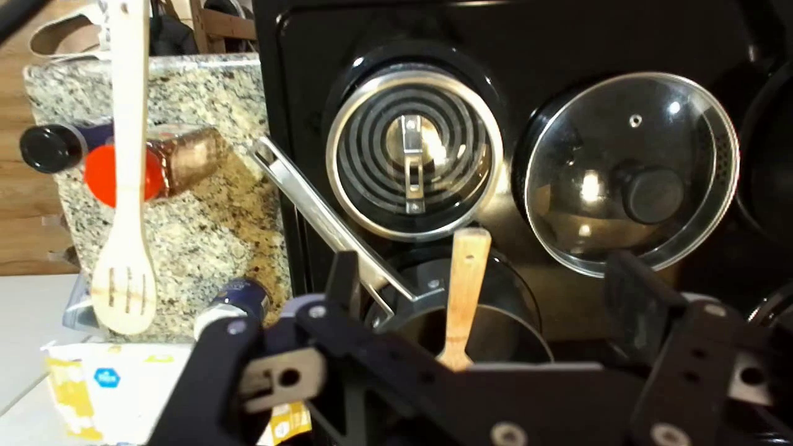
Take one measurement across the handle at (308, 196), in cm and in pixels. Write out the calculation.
True size ≈ 16.0 cm
Edges: (259, 139), (384, 285)
Size in the image = √((384 − 259)² + (285 − 139)²) = 192 px
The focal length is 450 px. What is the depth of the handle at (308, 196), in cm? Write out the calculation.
Distance from the camera = focal length × true size / size in the image = 450 × 16.0 / 192 = 37.5 cm
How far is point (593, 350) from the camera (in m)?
0.569
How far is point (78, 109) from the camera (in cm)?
50.9
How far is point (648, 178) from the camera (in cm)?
42.8
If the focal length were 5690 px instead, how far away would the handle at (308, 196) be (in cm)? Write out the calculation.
Distance from the camera = focal length × true size / size in the image = 5690 × 16.0 / 192 = 474.2 cm
